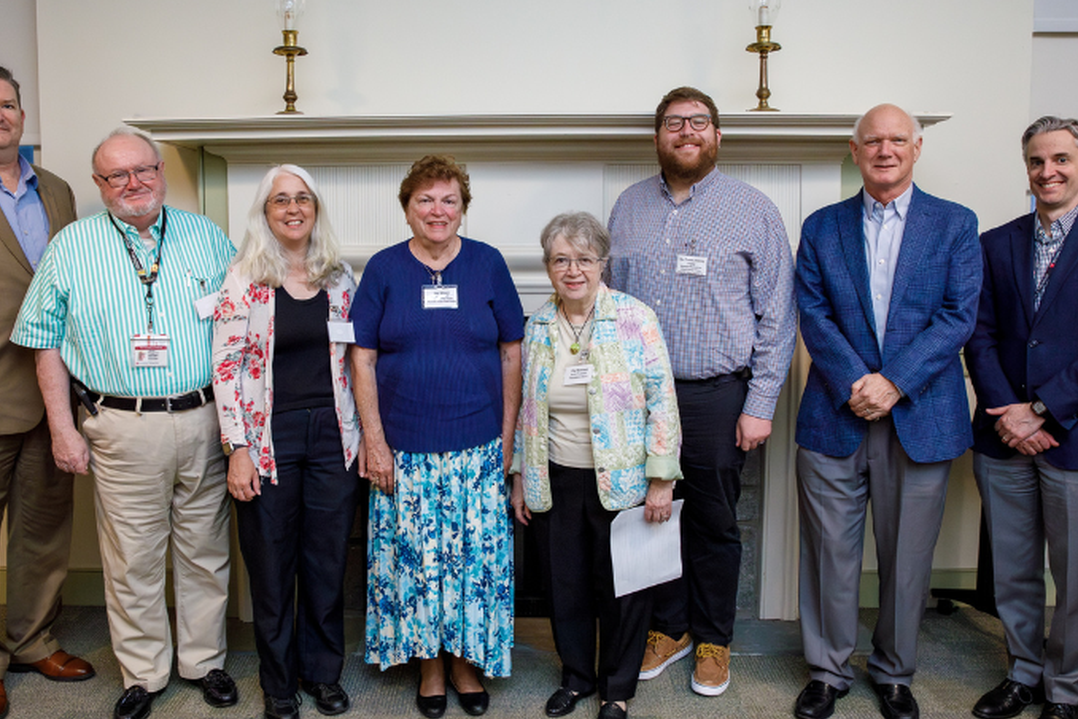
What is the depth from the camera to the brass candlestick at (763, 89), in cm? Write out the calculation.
Opposite edges: (763, 24), (763, 111)
Actual size parallel to the image plane ≈ 29.8 cm
Size in the image = 111 - 24 = 87 px
Focal length ≈ 790 px
Distance from the camera = focal length * actual size / size in the image = 790 * 29.8 / 87 = 270.6 cm
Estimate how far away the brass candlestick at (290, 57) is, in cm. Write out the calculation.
Opposite edges: (290, 29), (290, 115)
Actual size parallel to the image plane ≈ 29.4 cm
Size in the image = 115 - 29 = 86 px
Distance from the camera = focal length * actual size / size in the image = 790 * 29.4 / 86 = 270.1 cm
